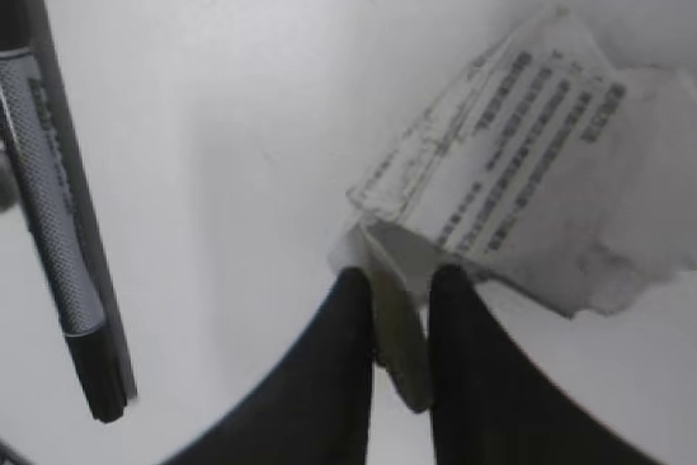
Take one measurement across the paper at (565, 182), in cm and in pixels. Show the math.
Actual size ≈ 5.5 cm
Endpoints: (476, 272), (677, 72)
Apparent size = √((677 - 476)² + (272 - 72)²) = 284 px
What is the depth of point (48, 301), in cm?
14.4
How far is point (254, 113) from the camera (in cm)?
12.5
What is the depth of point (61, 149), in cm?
12.6
